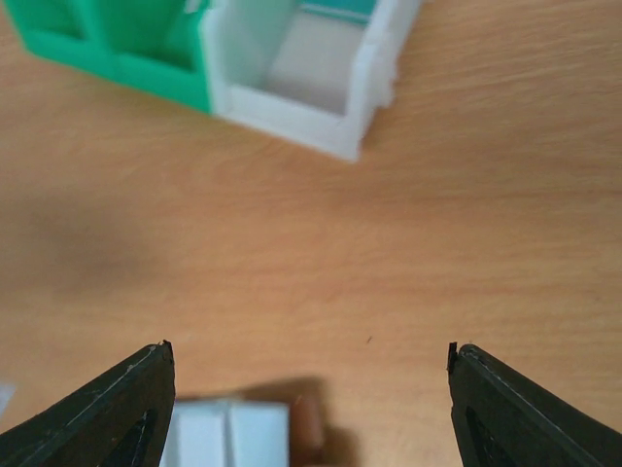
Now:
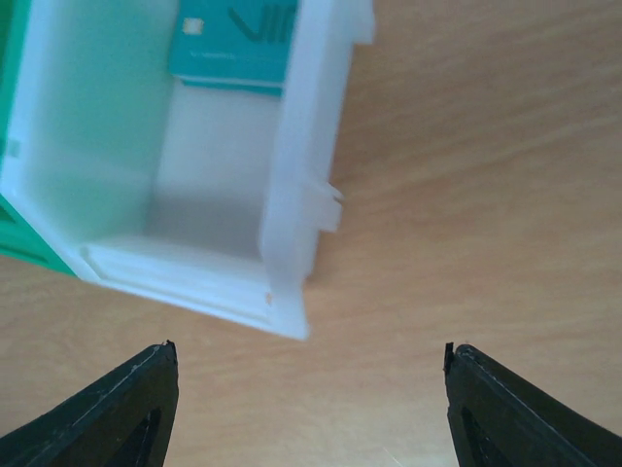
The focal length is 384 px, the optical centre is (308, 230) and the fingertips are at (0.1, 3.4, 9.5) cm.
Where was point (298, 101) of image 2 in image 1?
out of view
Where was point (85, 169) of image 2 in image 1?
[240, 34]
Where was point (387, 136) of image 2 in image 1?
[432, 60]
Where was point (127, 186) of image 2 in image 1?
[256, 60]
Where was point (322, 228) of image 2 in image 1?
[380, 104]
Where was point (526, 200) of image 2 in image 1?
[514, 109]
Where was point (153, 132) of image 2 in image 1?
[277, 33]
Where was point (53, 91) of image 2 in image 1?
out of view
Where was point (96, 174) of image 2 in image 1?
[244, 41]
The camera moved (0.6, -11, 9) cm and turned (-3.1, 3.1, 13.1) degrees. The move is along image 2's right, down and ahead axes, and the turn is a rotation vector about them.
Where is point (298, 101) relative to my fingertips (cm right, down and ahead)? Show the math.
Same point in image 1: out of view, so can't triangulate
Depth by eye: about 11.6 cm
Right of the camera = (x - centre x) * depth / focal length = (298 - 308) * 11.6 / 384 = -0.3 cm
Down from the camera = (y - centre y) * depth / focal length = (101 - 230) * 11.6 / 384 = -3.9 cm
From the fingertips = (right, down, depth) - fingertips = (-0.3, -3.9, 11.6) - (0.1, 3.4, 9.5) = (-0.4, -7.3, 2.1) cm
Is that point where the fingertips would close? no
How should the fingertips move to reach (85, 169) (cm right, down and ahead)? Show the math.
Same point in image 1: (240, 34)
Lens distortion: small
With the camera's turn undone = (240, 34) rotated by (3.1, -3.1, -13.1) degrees = (169, 28)
Disparity in y = 28 - 169 = -141 px
Pixels from centre = 28 - 230 = -202 px
Depth = (focal length * move down - pixels from centre * move ahead) / disparity = (384 * (-11) - (-202) * 9) / (-141) = (-4224 - (-1818)) / (-141) = -2406 / (-141) = 17.1 cm
Right of the camera = (x - centre x) * depth / focal length = (85 - 308) * 17.1 / 384 = -9.9 cm
Down from the camera = (y - centre y) * depth / focal length = (169 - 230) * 17.1 / 384 = -2.7 cm
From the fingertips = (right, down, depth) - fingertips = (-9.9, -2.7, 17.1) - (0.1, 3.4, 9.5) = (-10.0, -6.1, 7.6) cm
Is that point where the fingertips would close? no
